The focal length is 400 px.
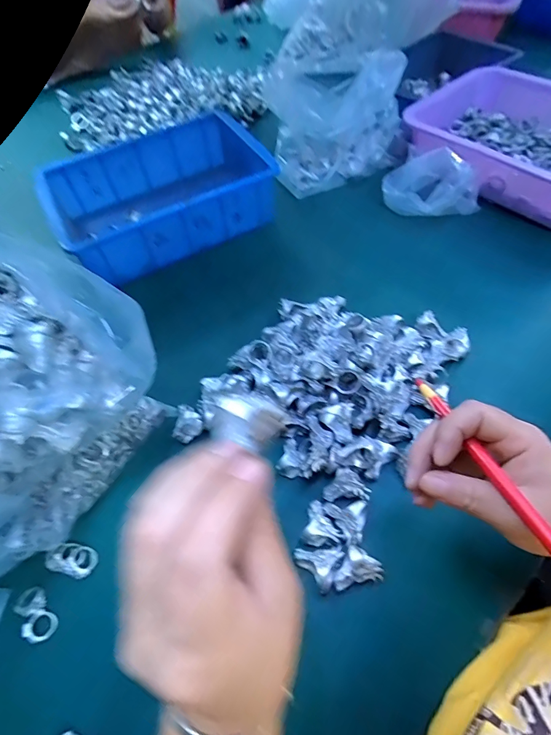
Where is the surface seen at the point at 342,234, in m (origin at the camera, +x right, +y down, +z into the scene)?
(0.094, -0.187, 0.554)

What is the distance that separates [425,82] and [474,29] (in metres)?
0.14

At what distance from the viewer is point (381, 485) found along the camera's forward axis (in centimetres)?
36.7

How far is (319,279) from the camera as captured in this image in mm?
545

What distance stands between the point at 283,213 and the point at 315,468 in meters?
0.41

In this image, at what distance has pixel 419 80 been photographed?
73.0cm

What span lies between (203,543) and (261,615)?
0.05 m

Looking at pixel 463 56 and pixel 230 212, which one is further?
pixel 463 56

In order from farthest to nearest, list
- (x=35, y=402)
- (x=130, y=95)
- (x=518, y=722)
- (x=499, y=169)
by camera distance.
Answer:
(x=130, y=95) → (x=499, y=169) → (x=35, y=402) → (x=518, y=722)

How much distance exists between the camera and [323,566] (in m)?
0.32

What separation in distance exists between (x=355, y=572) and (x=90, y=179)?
2.075 ft

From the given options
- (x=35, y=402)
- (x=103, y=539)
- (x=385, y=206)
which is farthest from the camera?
(x=385, y=206)

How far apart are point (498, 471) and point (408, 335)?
223 millimetres

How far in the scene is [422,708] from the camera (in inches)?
11.07

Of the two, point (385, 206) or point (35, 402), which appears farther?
point (385, 206)

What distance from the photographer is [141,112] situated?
756 mm

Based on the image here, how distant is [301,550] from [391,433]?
0.441 ft

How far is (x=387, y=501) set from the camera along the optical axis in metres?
0.36

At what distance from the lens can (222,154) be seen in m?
0.67

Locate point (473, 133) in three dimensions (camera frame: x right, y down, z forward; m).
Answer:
(0.294, -0.348, 0.588)

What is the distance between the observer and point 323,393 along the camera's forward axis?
15.48 inches

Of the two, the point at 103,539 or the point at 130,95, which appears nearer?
the point at 103,539

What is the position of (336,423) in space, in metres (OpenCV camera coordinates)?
(0.057, 0.053, 0.374)
